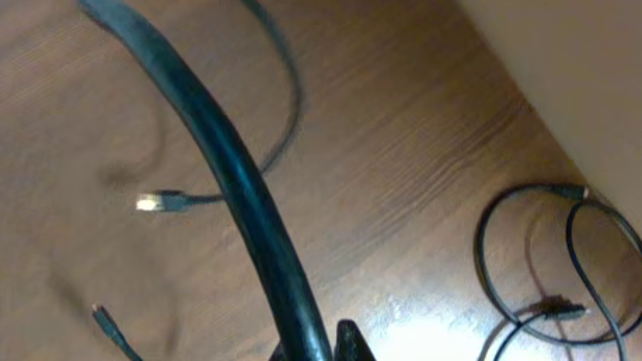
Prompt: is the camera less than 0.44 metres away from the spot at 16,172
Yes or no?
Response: yes

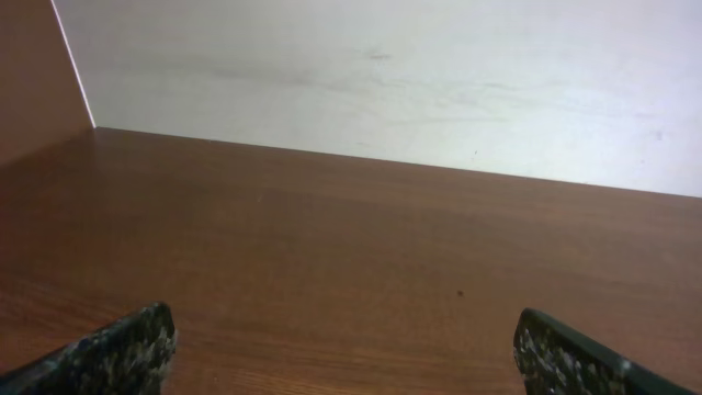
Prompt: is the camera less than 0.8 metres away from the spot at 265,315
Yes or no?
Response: yes

